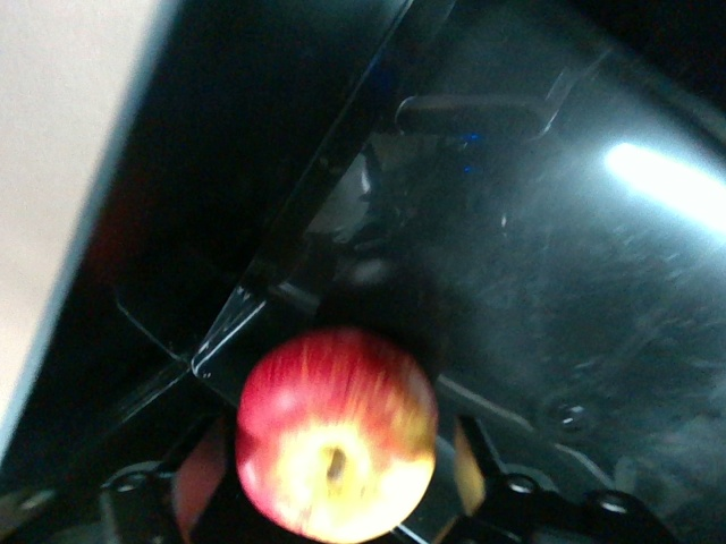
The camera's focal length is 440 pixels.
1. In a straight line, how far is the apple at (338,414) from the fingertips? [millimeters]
Distance is 30 millimeters.
